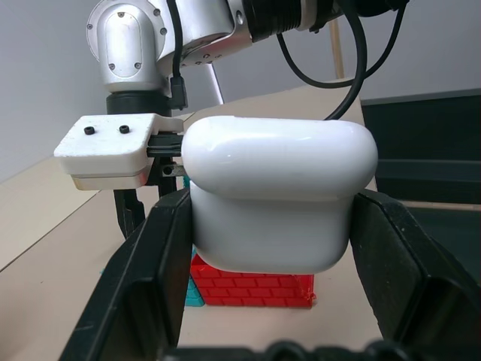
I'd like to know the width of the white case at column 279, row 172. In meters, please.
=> roughly 0.047 meters
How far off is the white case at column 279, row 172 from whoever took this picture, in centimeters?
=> It's 7.2 centimeters away.
